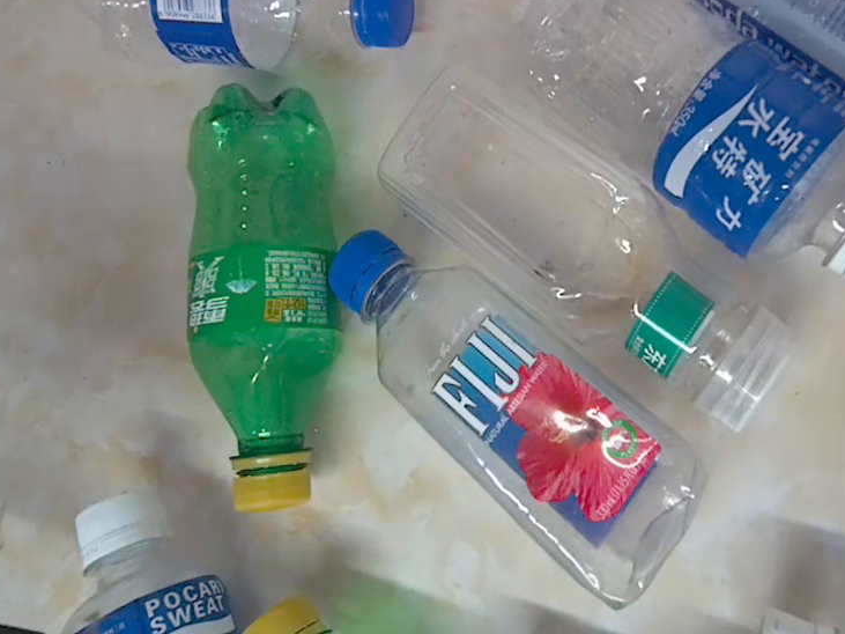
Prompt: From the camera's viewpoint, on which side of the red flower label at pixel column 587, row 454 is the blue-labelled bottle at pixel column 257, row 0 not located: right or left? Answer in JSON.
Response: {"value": "right"}

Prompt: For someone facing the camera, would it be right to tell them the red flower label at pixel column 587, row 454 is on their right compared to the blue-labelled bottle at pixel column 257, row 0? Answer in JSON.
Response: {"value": "no"}

